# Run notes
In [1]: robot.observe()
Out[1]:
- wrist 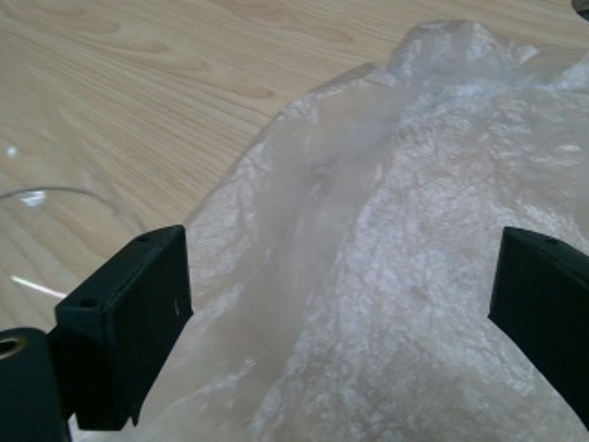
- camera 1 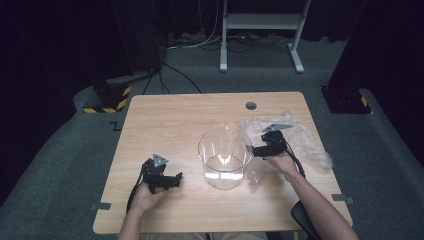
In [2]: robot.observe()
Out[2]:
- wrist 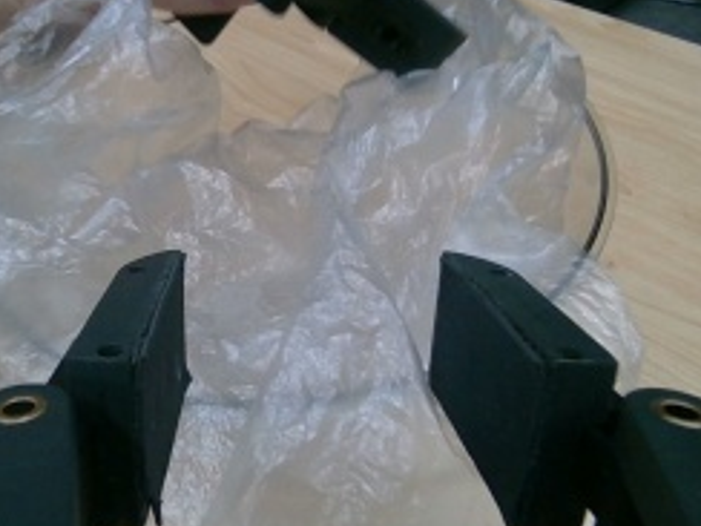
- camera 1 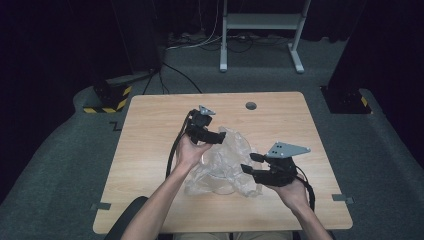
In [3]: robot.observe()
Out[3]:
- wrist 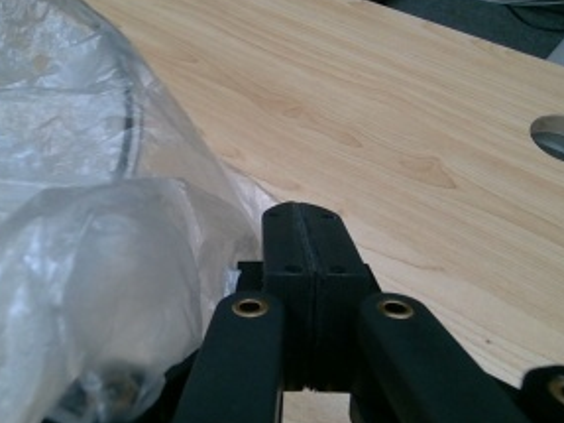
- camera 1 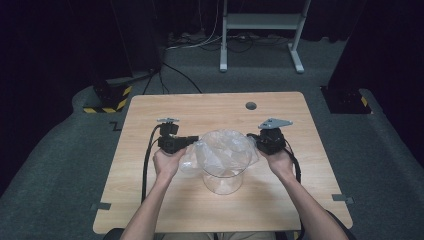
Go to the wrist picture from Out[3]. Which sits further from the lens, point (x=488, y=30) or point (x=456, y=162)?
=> point (x=488, y=30)
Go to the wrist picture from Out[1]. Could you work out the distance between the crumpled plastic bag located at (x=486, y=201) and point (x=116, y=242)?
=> 15.5 centimetres
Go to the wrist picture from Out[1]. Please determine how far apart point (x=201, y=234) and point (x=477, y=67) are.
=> 15.8 centimetres
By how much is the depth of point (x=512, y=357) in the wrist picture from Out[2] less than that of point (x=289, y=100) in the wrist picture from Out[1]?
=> 12.4 centimetres
